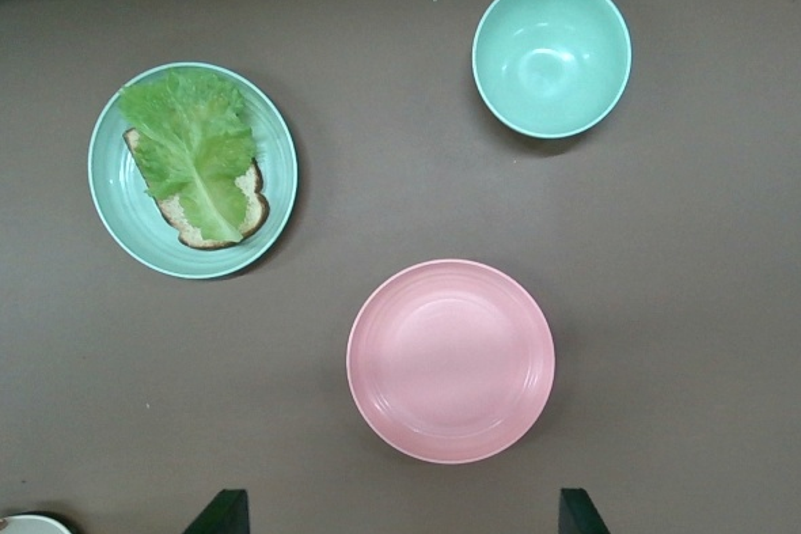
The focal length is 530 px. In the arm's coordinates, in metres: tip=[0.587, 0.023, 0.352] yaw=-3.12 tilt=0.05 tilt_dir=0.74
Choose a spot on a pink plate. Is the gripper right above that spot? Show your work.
Pink plate: pixel (451, 349)
Spot straight below the gripper: (442, 321)
Error right in the picture ≈ 0.008 m
Error up in the picture ≈ -0.028 m
Picture right, in the arm's axes = (cos(yaw), sin(yaw)) = (cos(-3.12), sin(-3.12)) = (-1.000, -0.022)
Picture up, in the arm's axes = (-sin(yaw), cos(yaw)) = (0.022, -1.000)
Move = error right × picture right + error up × picture up = 0.008 × (-1.000, -0.022) + (-0.028) × (0.022, -1.000) = (-0.009, 0.028) m
Goal = tip + move = (0.587, 0.023) + (-0.009, 0.028) = (0.578, 0.051) m
Length of the move = √((-0.009)² + 0.028²) = 0.029 m
Lined up (within 0.02 m)? 0.029 ≥ 0.02, so no
